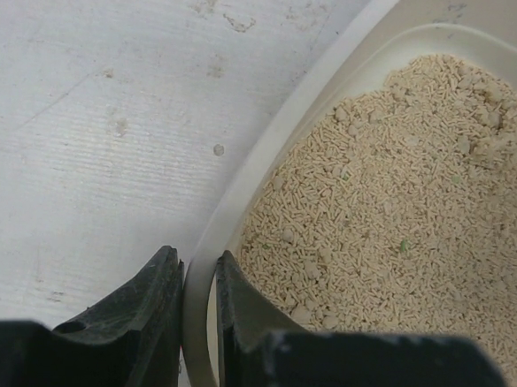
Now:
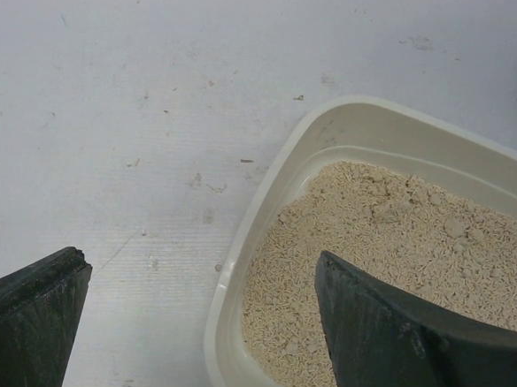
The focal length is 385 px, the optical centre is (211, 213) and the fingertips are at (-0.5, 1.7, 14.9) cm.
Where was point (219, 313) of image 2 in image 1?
[229, 234]
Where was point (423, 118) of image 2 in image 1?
out of view
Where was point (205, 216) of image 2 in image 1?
[212, 65]
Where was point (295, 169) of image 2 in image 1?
[381, 43]
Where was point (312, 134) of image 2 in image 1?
out of view
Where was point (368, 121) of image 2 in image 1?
out of view
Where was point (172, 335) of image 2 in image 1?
[131, 238]
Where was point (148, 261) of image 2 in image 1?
[110, 120]
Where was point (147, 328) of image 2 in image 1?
[94, 221]
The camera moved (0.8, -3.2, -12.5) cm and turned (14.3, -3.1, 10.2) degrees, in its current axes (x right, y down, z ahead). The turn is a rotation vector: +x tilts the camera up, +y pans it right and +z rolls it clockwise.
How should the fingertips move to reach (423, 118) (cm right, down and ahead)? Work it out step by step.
In image 1: out of view, so can't triangulate
Depth ≈ 31.1 cm
Right of the camera ≈ 17.4 cm
Down from the camera ≈ -7.7 cm
Offset = (right, down, depth) - fingertips = (17.4, -7.7, 31.1) - (-0.5, 1.7, 14.9) = (17.9, -9.4, 16.2) cm
Between the fingers? no
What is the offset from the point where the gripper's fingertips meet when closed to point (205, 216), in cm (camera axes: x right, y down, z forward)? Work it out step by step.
In image 1: (212, 65)
Lens distortion: small
Without the rotation = (212, 65) rotated by (-14.3, 3.1, -10.2) degrees = (216, 167)
Parallax in y = 167 - 216 = -49 px
Pixels from centre = 167 - 213 = -46 px
Depth = (focal length * move down - pixels from centre * move ahead) / parallax = (385 * (-3.2) - (-46) * (-12.5)) / (-49) = (-1232 - 575) / (-49) = -1807 / (-49) = 36.9 cm
Right of the camera = (x - centre x) * depth / focal length = (205 - 211) * 36.9 / 385 = -0.6 cm
Down from the camera = (y - centre y) * depth / focal length = (216 - 213) * 36.9 / 385 = 0.3 cm
Offset = (right, down, depth) - fingertips = (-0.6, 0.3, 36.9) - (-0.5, 1.7, 14.9) = (-0.1, -1.4, 22.0) cm
Between the fingers? no
